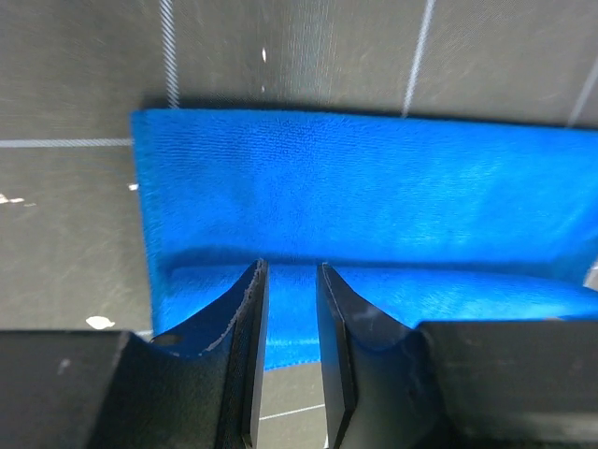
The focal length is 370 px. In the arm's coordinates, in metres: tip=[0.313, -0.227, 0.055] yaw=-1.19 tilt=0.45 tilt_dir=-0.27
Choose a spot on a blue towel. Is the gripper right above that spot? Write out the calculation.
Blue towel: pixel (374, 195)
Going straight down, the gripper lands at: (274, 236)
Offset right in the image ≈ 0.048 m
Offset up in the image ≈ 0.016 m
Image right, in the arm's axes = (cos(yaw), sin(yaw)) = (cos(-1.19), sin(-1.19)) = (0.372, -0.928)
Image up, in the arm's axes = (-sin(yaw), cos(yaw)) = (0.928, 0.372)
Move = offset right × image right + offset up × image up = 0.048 × (0.372, -0.928) + 0.016 × (0.928, 0.372) = (0.033, -0.039) m
New position = tip + move = (0.313, -0.227) + (0.033, -0.039) = (0.346, -0.266) m
Length of the move = √(0.033² + (-0.039)²) = 0.051 m
Lined up (within 0.02 m)? 0.051 ≥ 0.02, so no
